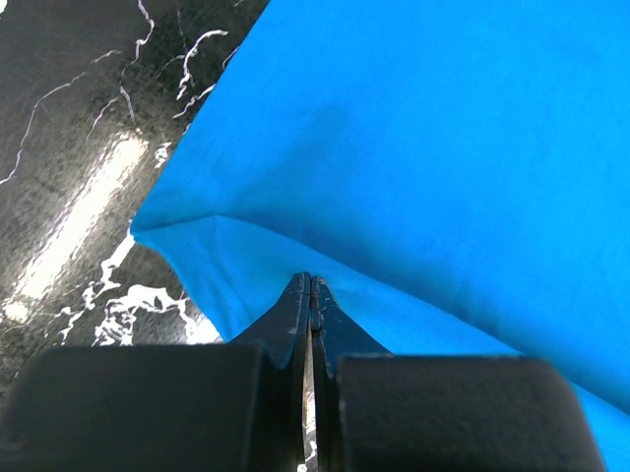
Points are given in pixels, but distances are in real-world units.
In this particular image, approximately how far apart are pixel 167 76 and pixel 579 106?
252mm

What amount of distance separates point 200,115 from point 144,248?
0.240ft

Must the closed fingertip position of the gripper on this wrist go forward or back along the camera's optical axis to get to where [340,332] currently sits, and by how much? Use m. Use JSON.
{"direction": "back", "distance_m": 0.059}

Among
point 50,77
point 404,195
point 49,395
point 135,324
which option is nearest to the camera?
point 49,395

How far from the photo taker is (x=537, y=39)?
0.231 meters

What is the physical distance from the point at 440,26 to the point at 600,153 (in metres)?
0.147

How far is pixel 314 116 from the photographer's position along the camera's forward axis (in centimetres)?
20.2

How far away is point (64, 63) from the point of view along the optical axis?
0.172 m

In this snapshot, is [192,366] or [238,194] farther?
[238,194]

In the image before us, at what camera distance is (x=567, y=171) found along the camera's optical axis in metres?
0.255

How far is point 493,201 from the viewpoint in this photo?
9.61 inches

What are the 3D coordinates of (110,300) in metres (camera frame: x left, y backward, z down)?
(0.106, -0.196, 0.031)

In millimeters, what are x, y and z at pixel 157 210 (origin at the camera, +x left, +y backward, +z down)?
(76, -183, -14)

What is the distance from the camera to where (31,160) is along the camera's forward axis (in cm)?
17.6

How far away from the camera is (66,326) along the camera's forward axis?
19.3 cm

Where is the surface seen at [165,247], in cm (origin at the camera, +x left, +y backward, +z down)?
(7.0, -17.9, 0.4)

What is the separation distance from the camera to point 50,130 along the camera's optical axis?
0.176 meters

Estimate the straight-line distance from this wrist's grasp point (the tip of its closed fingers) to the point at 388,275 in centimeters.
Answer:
9.7

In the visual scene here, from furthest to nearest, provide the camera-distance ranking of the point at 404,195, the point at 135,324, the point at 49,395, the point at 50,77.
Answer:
the point at 404,195 → the point at 135,324 → the point at 50,77 → the point at 49,395

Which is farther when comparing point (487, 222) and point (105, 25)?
point (487, 222)

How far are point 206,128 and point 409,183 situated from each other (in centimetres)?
11.8

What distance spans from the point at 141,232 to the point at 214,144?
5.6 centimetres

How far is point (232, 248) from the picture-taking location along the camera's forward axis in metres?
0.186

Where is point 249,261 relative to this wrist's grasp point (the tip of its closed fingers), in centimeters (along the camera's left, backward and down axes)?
(3.1, -3.8, -0.9)

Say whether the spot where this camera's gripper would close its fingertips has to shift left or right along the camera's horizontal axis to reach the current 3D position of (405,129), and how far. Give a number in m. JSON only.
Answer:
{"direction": "right", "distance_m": 0.052}

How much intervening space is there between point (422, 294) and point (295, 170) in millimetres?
113

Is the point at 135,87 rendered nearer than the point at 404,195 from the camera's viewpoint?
Yes
